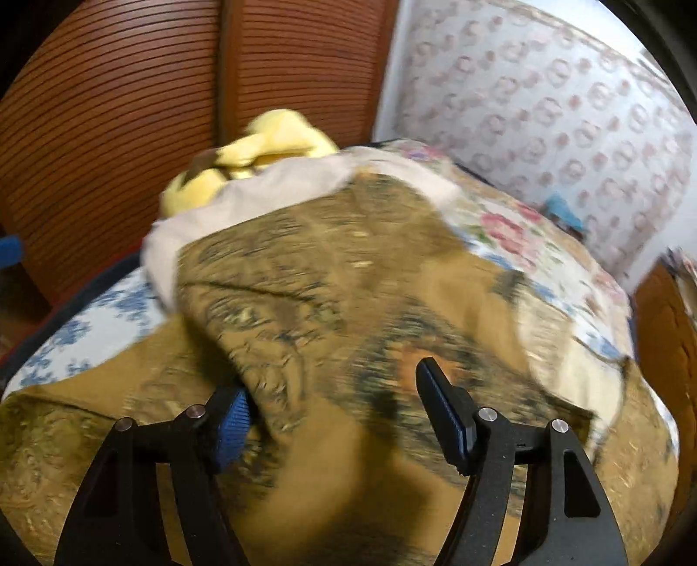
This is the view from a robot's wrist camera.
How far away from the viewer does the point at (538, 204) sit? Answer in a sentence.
The estimated depth of the point at (538, 204) from the camera is 143.4 centimetres.
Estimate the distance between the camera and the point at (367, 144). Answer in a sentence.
The range from the camera to the point at (367, 144) is 108.4 centimetres.
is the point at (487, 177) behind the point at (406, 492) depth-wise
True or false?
True.
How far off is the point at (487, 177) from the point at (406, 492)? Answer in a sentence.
Going straight from the point at (406, 492) to the point at (487, 177) covers 200.7 centimetres.
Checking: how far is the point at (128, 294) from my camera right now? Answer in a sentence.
The range from the camera to the point at (128, 294) is 15.1 centimetres.
